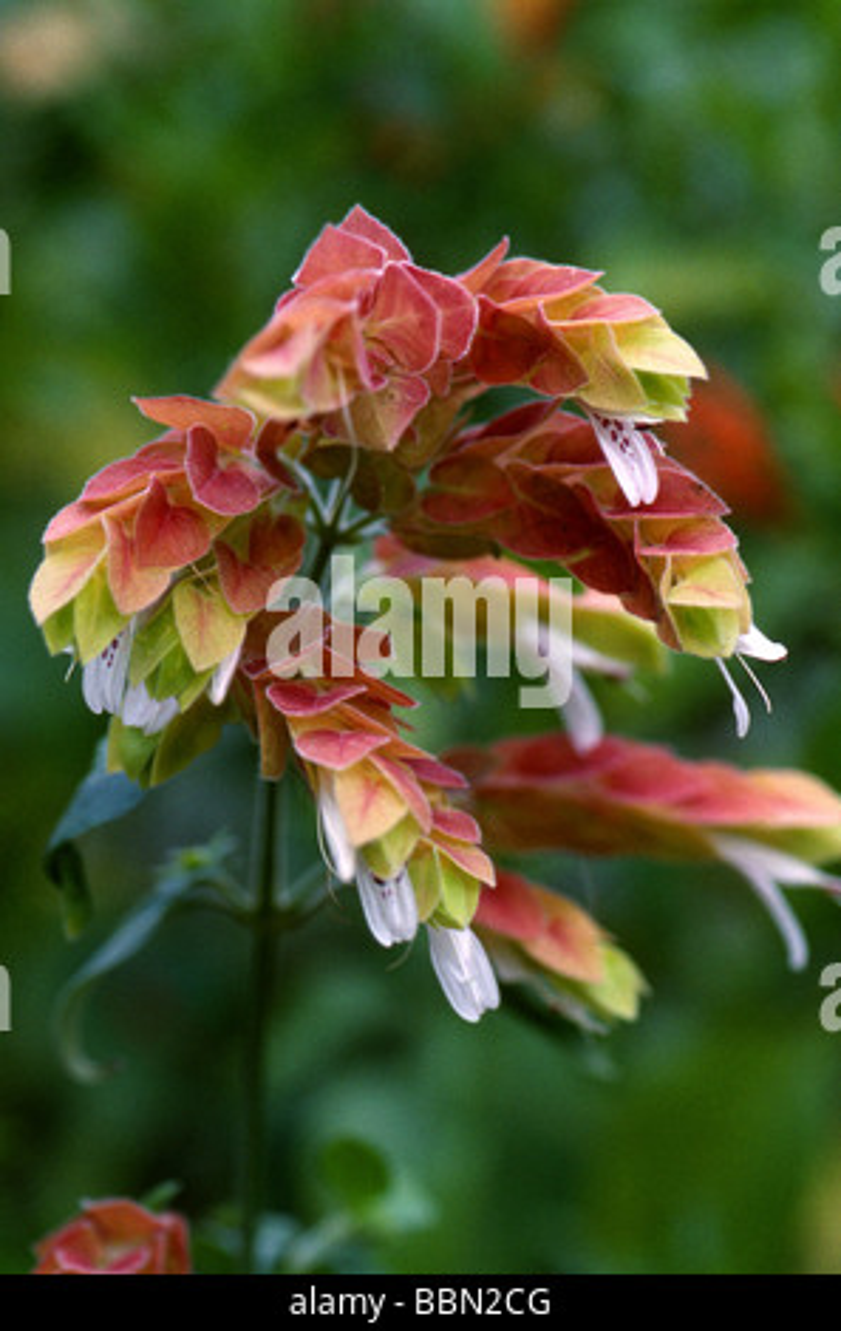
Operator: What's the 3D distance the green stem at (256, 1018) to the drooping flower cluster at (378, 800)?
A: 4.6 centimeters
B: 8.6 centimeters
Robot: B
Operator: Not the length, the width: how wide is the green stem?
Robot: 0.3 centimeters
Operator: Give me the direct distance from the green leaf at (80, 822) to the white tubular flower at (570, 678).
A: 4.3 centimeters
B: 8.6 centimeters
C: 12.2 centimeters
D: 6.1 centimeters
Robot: B
